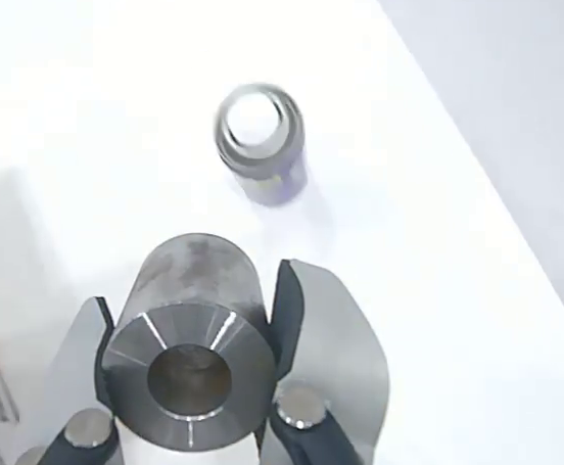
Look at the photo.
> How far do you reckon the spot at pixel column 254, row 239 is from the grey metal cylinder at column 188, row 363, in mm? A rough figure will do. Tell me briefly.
Straight line: 230 millimeters.
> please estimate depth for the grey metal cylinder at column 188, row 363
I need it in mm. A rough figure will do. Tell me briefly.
I'd say 114 millimeters.
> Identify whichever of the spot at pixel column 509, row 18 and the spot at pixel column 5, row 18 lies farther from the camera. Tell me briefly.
The spot at pixel column 509, row 18 is more distant.
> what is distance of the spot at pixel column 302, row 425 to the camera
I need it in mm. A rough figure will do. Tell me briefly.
Maybe 82 millimeters.
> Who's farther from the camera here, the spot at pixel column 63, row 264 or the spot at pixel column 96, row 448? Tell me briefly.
The spot at pixel column 63, row 264, I'd say.
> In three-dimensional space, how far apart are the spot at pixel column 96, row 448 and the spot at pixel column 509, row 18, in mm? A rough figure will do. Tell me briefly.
Close to 1021 millimeters.
